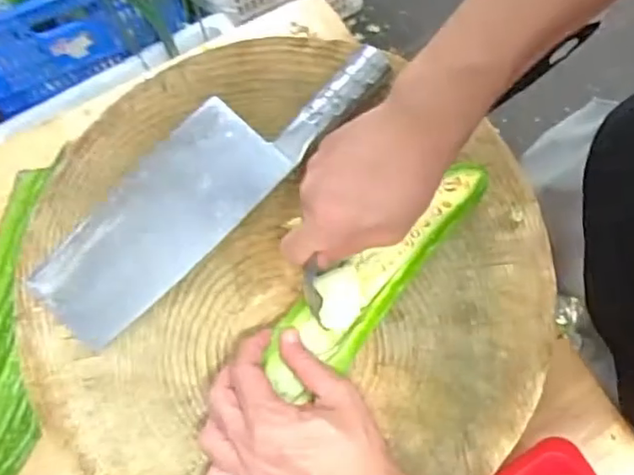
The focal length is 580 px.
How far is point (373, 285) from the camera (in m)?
0.416
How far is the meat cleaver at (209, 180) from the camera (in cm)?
46.5
